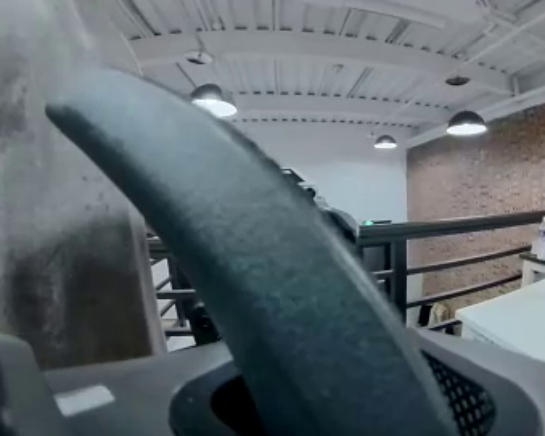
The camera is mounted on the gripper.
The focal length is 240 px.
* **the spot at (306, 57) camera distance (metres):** 2.42
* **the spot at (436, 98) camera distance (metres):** 3.65
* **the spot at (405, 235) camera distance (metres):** 0.95
